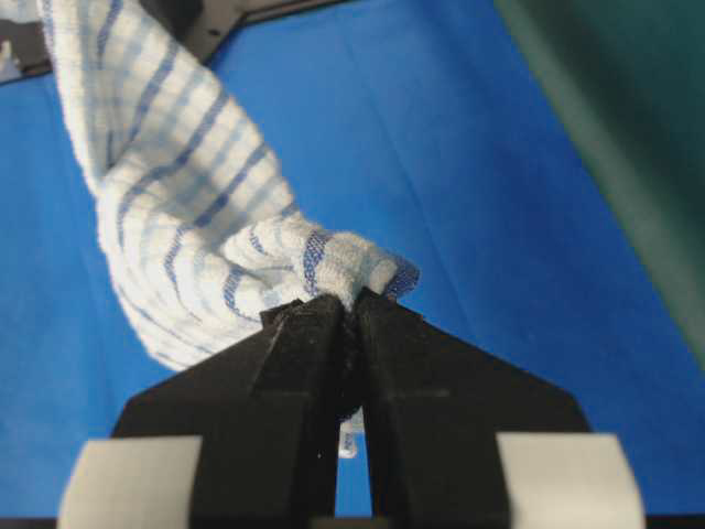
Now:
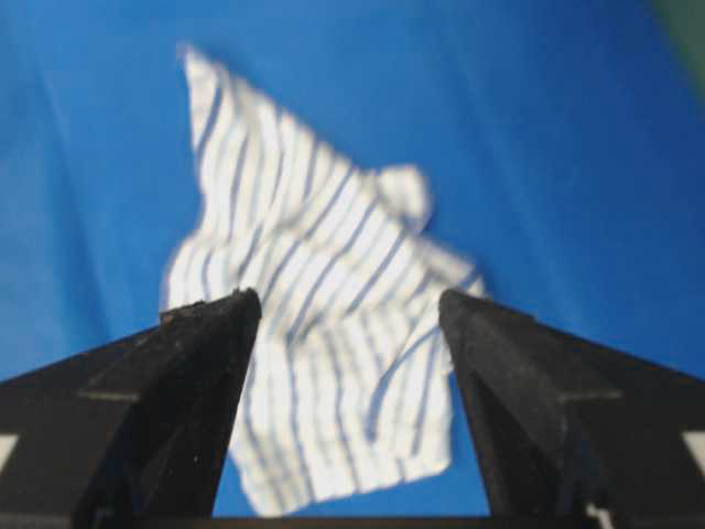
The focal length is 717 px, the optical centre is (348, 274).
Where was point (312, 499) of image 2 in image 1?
out of view
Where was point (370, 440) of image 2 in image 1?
out of view
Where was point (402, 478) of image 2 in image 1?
out of view
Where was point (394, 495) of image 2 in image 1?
out of view
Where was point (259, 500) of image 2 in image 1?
out of view
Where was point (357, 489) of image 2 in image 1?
out of view
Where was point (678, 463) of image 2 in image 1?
on the gripper
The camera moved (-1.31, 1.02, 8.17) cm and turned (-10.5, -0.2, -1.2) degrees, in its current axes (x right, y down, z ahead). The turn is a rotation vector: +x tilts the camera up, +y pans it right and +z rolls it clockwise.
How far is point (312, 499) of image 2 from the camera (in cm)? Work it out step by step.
Match in image 1: out of view, so can't triangulate
Depth by eye ≈ 41.1 cm
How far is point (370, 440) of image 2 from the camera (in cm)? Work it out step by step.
Match in image 1: out of view, so can't triangulate
Depth by eye ≈ 41.9 cm
